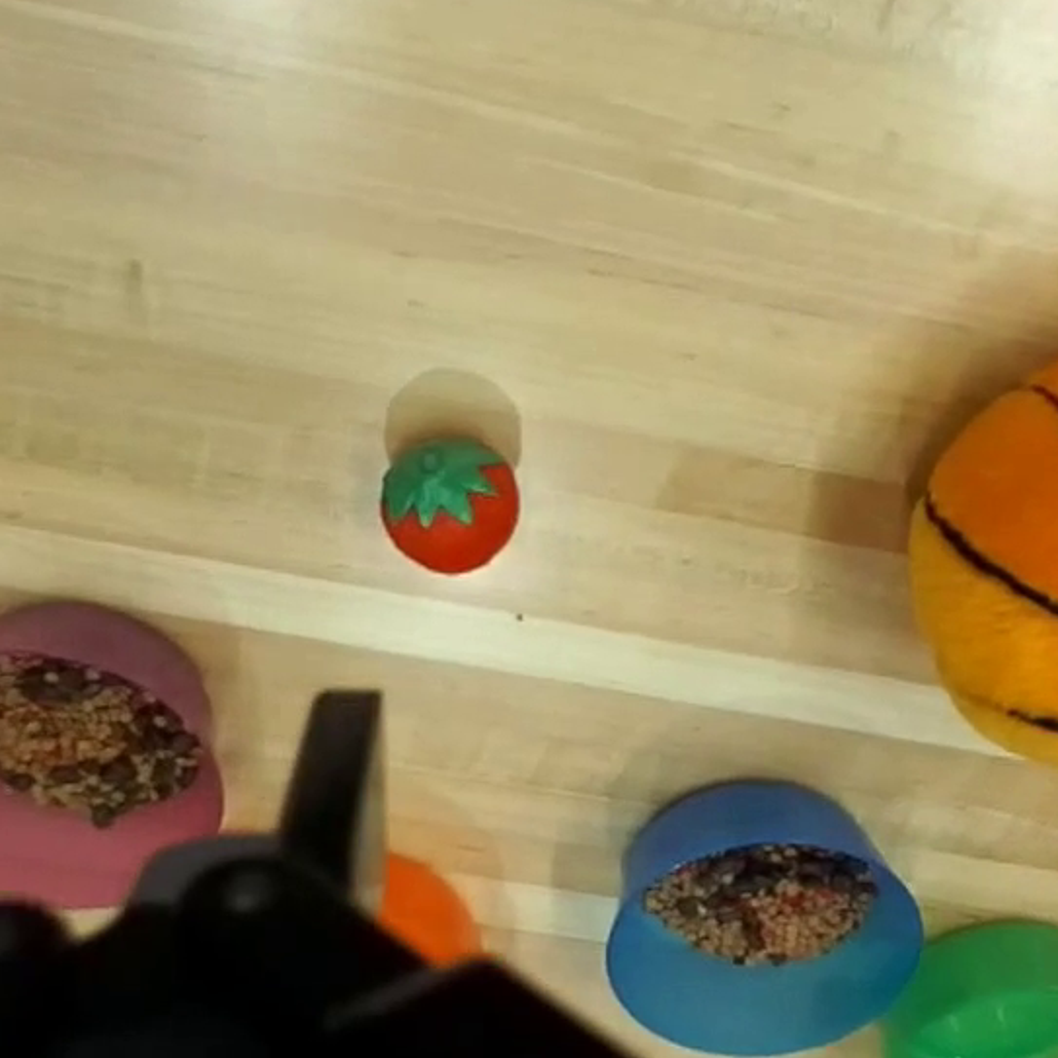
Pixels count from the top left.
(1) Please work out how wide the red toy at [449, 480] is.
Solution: 42 mm
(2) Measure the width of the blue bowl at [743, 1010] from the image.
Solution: 120 mm
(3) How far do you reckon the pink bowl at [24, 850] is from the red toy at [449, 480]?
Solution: 235 mm
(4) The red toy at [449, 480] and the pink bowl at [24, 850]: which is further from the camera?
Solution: the pink bowl
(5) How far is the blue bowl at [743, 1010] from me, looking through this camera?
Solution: 598 mm
